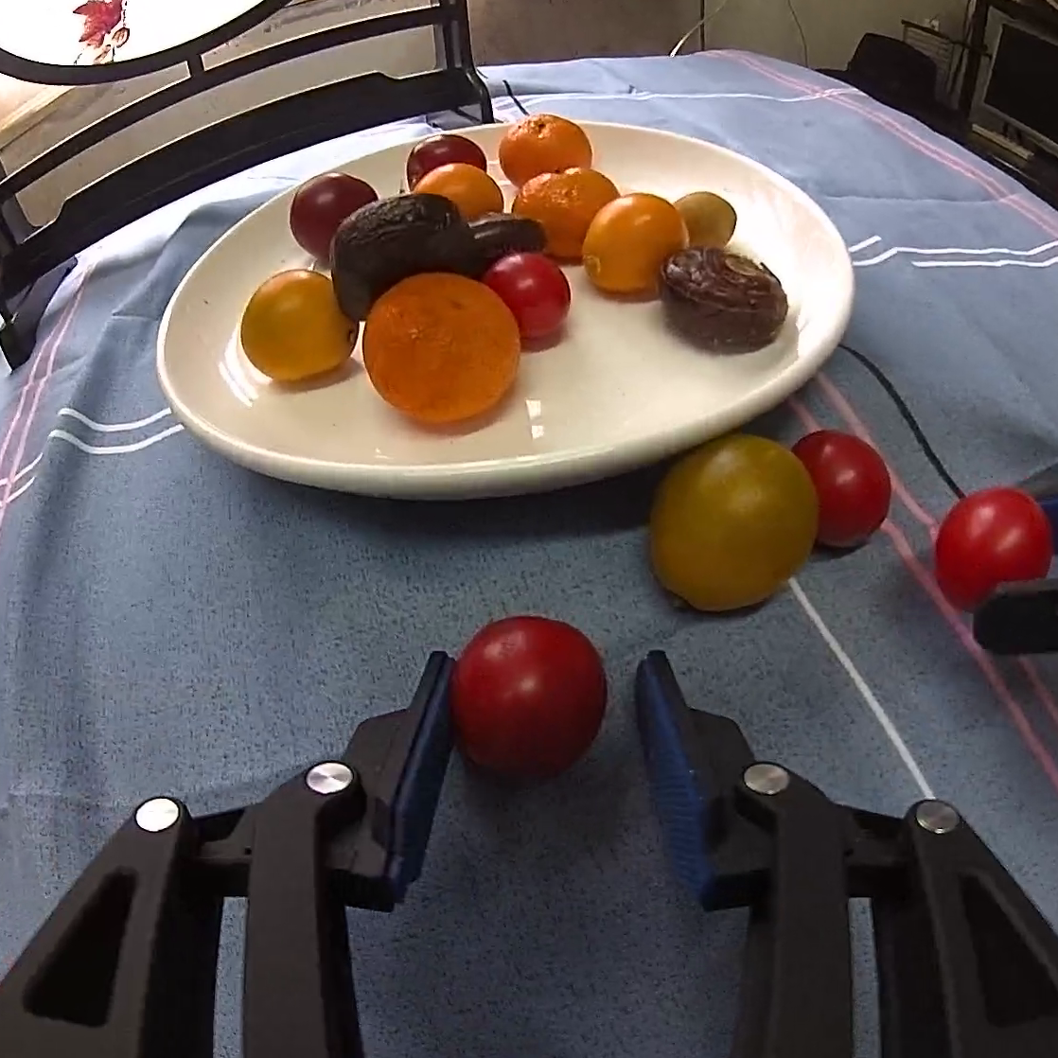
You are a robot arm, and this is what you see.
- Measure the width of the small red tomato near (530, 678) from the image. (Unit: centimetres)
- 2.9 cm
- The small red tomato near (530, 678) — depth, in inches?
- 4.0 in
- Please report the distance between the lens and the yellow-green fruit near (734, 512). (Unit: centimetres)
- 11.5 cm
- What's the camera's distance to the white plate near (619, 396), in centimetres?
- 16.8 cm
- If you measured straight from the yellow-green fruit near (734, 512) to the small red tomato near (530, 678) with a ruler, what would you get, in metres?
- 0.053 m
